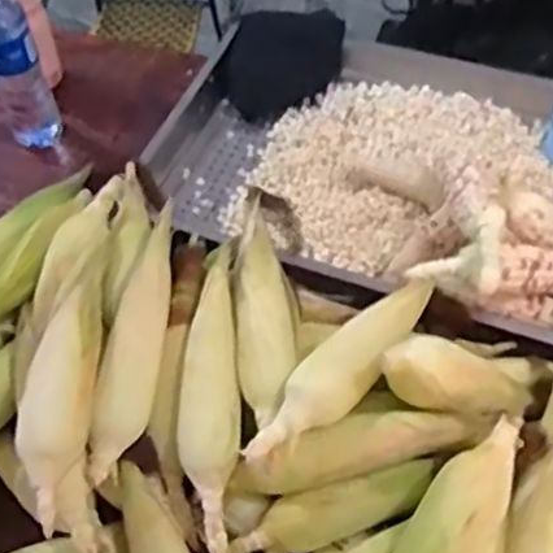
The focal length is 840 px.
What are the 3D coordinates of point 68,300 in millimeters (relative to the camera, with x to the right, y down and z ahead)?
(-187, 22, 747)

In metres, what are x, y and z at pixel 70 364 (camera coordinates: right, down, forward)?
(-0.178, 0.076, 0.714)

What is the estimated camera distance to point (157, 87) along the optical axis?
1214 millimetres

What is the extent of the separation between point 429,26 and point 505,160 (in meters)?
0.730

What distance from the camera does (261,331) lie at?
0.759 metres

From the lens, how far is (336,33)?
117.2 centimetres

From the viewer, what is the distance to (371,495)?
0.705m

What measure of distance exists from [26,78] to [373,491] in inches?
26.16

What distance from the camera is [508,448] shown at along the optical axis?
67.3cm

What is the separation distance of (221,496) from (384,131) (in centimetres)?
55.3

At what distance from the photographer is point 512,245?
837 mm

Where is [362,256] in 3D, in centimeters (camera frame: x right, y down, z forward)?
(10.0, -2.3, 97.6)

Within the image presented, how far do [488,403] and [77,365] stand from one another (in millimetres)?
361

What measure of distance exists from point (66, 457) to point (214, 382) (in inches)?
5.57

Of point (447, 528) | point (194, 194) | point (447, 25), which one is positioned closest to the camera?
point (447, 528)

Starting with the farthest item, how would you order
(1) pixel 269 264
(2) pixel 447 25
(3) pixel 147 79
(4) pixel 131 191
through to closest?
(2) pixel 447 25, (3) pixel 147 79, (4) pixel 131 191, (1) pixel 269 264

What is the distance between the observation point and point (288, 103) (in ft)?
3.895

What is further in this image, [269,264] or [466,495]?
[269,264]

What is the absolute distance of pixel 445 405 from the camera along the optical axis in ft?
2.310

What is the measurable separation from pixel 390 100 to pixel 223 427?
22.54 inches

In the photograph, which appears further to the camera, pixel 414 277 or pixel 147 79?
pixel 147 79

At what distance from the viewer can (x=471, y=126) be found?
107.3 centimetres

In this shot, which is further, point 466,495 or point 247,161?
point 247,161
